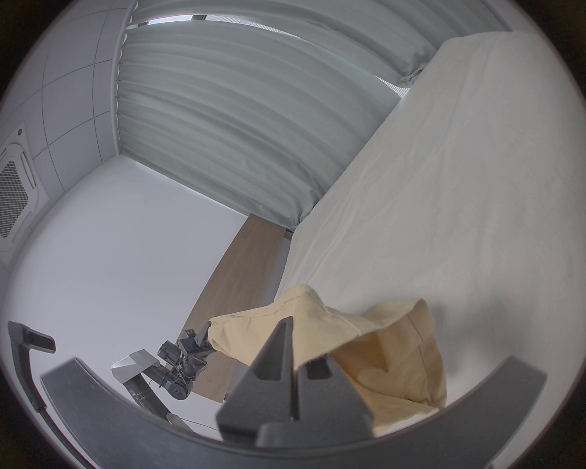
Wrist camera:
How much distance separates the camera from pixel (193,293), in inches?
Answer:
38.8 inches
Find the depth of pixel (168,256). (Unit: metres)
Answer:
1.043 metres
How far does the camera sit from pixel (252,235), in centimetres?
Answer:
139.6 centimetres
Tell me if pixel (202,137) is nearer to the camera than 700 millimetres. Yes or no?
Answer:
No
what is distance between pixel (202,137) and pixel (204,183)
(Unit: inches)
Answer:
17.5 inches
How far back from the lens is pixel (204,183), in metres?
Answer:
1.380 metres
